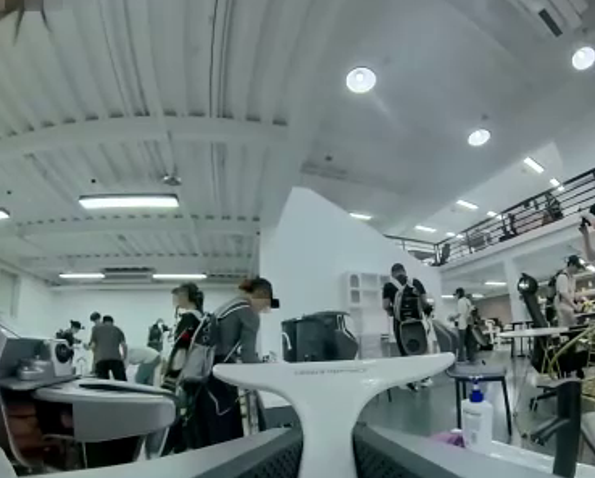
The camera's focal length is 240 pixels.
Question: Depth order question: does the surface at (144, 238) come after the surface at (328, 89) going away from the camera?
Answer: yes

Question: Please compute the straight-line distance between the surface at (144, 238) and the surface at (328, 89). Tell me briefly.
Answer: About 3.94 metres apart.

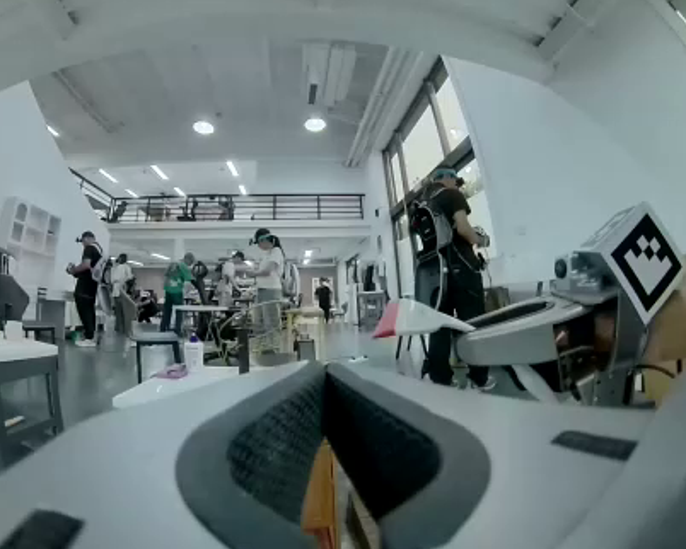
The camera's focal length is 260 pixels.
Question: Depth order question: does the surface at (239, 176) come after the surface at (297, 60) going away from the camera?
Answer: yes

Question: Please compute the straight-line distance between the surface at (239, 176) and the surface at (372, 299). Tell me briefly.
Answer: About 5.22 metres apart.

